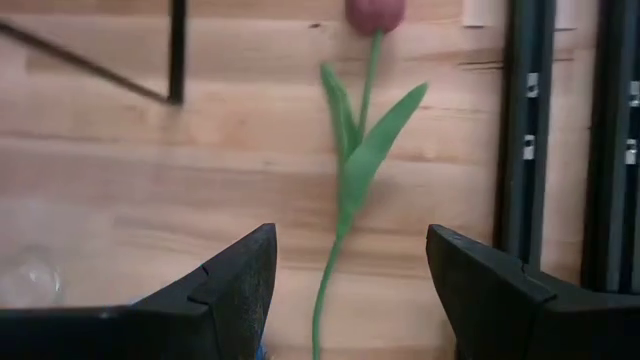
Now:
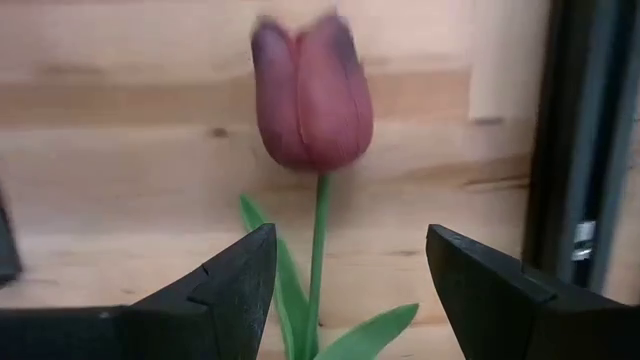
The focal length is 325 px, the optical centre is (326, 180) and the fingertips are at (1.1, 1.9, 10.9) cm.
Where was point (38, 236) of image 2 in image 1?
[199, 81]
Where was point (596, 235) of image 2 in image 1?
[540, 81]
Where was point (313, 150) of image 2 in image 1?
[375, 6]
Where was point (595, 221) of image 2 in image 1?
[538, 73]
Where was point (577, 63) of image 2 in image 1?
out of view
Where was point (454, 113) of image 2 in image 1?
[453, 20]
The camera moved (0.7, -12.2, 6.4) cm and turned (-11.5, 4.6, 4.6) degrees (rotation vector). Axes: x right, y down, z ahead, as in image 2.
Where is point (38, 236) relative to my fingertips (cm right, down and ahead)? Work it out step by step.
Match in image 1: (199, 81)
Lens distortion: small
With the camera's turn undone = (199, 81) rotated by (11.5, -4.6, -4.6) degrees = (144, 12)
Parallax in y = 12 - 236 = -224 px
Pixels from centre = 12 - 180 = -168 px
Depth = (focal length × move down - pixels from centre × move ahead) / parallax = (325 × (-12.2) - (-168) × 6.4) / (-224) = (-3965 - (-1075.2)) / (-224) = -2889.8 / (-224) = 12.9 cm
Right of the camera ≈ -11.6 cm
Down from the camera ≈ 2.3 cm
From the fingertips = (right, down, depth) - fingertips = (-11.6, 2.3, 12.9) - (1.1, 1.9, 10.9) = (-12.7, 0.4, 2.0) cm
Between the fingers? no
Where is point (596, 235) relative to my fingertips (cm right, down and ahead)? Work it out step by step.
Match in image 1: (540, 81)
Lens distortion: small
With the camera's turn undone = (540, 81) rotated by (11.5, -4.6, -4.6) degrees = (510, -6)
Parallax in y = -6 - 235 = -241 px
Pixels from centre = -6 - 180 = -186 px
Depth = (focal length × move down - pixels from centre × move ahead) / parallax = (325 × (-12.2) - (-186) × 6.4) / (-241) = (-3965 - (-1190.4)) / (-241) = -2774.6 / (-241) = 11.5 cm
Right of the camera ≈ 9.7 cm
Down from the camera ≈ 2.0 cm
From the fingertips = (right, down, depth) - fingertips = (9.7, 2.0, 11.5) - (1.1, 1.9, 10.9) = (8.6, 0.1, 0.6) cm
Between the fingers? no
